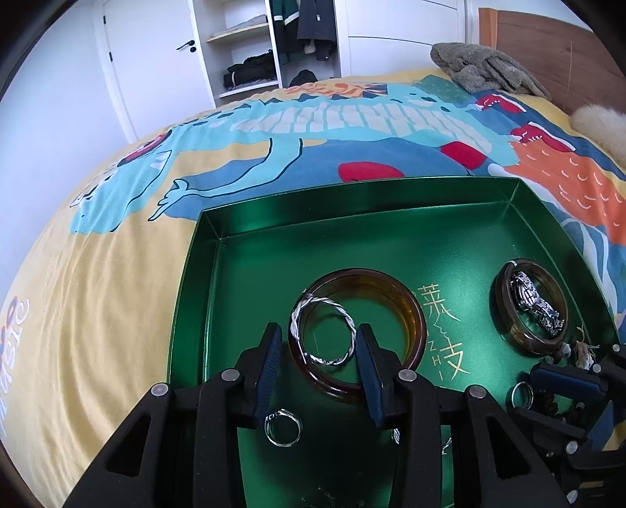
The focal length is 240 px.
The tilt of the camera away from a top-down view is 42°.
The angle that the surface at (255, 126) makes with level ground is 0°.
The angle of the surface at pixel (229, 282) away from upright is 87°.
